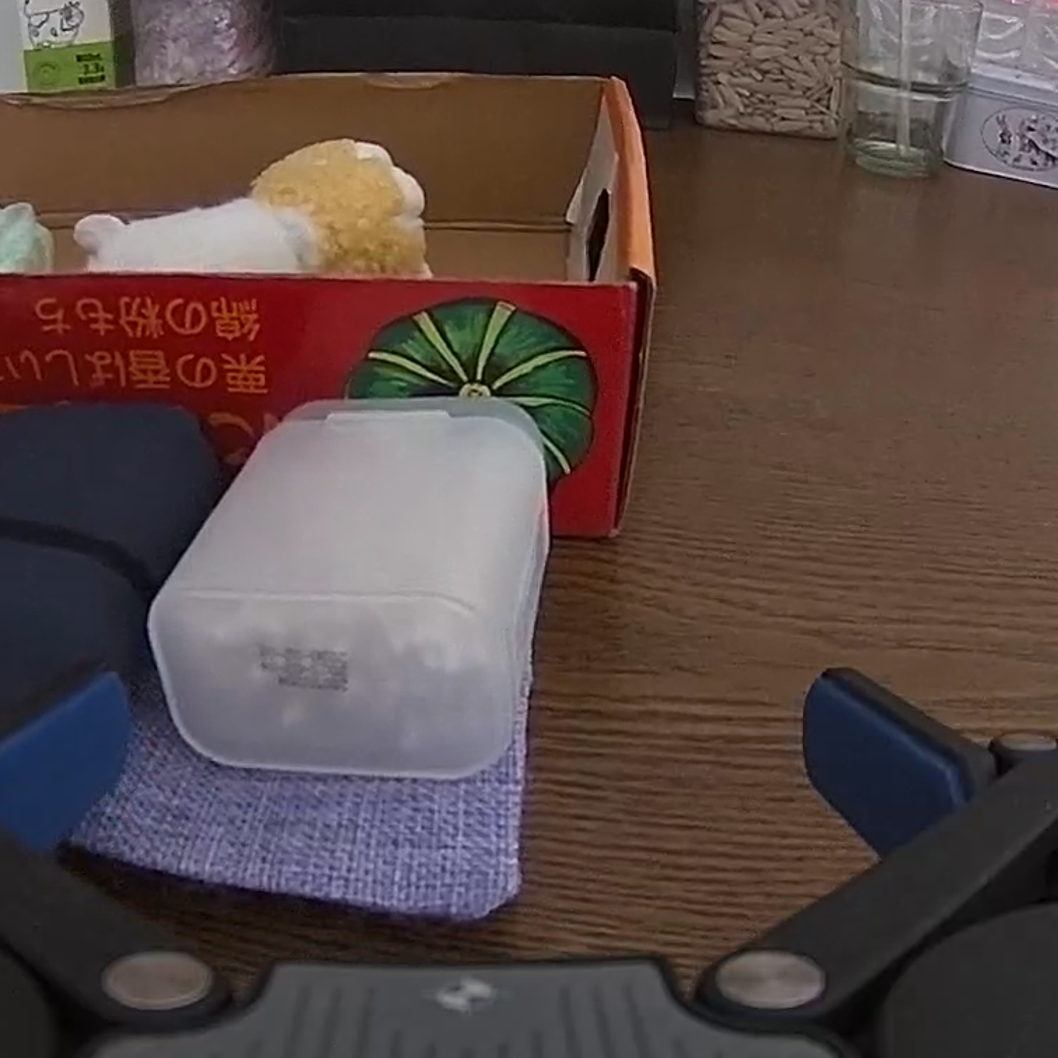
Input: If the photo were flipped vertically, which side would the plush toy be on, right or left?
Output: Left.
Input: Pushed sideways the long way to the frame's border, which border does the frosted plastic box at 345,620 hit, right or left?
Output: Right.
